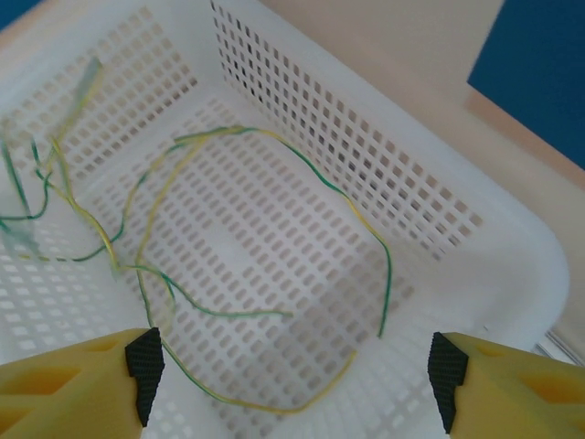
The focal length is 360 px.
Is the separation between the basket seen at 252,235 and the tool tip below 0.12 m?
No

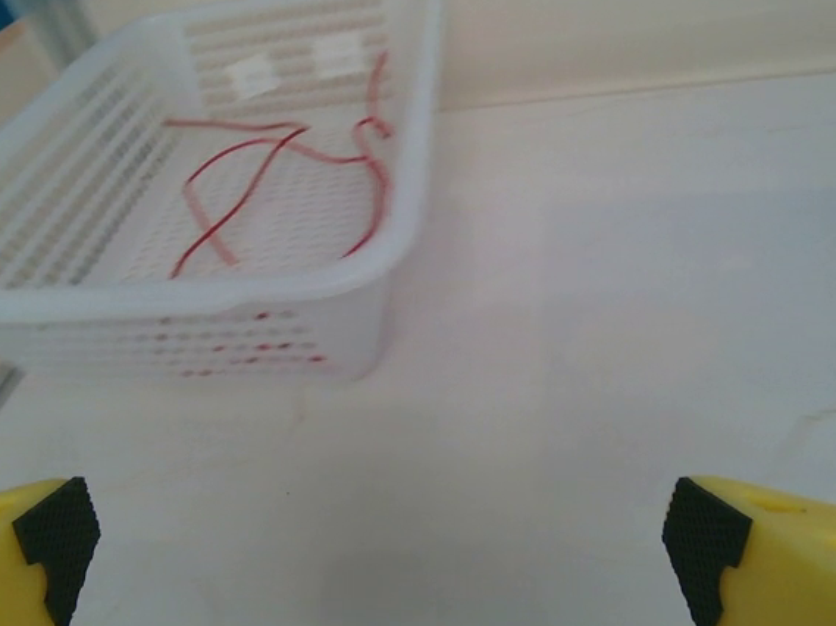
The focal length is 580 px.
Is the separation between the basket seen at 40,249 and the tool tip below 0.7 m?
Yes

